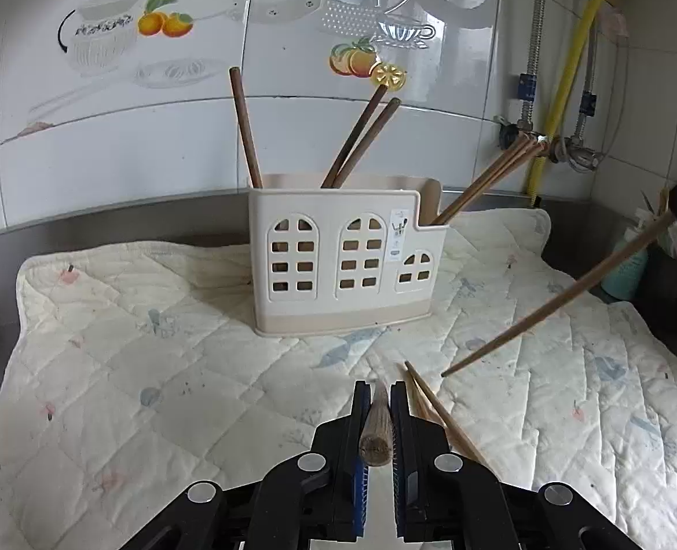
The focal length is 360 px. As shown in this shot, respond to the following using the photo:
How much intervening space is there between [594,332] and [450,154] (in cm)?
31.1

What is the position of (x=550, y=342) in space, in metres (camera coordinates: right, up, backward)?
(0.237, -0.073, -0.345)

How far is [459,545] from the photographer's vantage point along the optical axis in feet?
0.18

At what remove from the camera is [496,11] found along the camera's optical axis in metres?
0.38

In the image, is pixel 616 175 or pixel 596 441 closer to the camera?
pixel 596 441

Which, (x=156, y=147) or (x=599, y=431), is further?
(x=156, y=147)

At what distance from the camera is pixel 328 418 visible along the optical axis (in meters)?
0.25

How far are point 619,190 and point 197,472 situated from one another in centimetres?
77.4

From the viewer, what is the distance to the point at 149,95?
1.051 feet

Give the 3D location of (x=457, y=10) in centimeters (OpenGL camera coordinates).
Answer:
(14.4, 36.2, -36.6)

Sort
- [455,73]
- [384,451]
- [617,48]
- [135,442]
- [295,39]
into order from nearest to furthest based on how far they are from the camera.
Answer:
[384,451], [135,442], [295,39], [455,73], [617,48]

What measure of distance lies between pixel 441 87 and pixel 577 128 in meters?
0.26

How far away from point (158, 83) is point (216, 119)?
8.5 cm

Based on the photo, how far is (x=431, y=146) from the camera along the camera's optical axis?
45.4 cm

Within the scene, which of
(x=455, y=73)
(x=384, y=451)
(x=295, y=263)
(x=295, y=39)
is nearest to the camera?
(x=384, y=451)

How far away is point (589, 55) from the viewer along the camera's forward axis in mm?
401

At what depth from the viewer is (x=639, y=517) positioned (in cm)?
14.2

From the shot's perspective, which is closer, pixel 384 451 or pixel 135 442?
pixel 384 451

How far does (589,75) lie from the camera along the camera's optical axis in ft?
1.37

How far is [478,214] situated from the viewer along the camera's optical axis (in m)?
0.48

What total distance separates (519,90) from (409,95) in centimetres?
17.7

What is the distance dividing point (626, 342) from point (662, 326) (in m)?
0.16

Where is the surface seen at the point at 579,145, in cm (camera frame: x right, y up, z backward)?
(38.9, 22.7, -46.6)
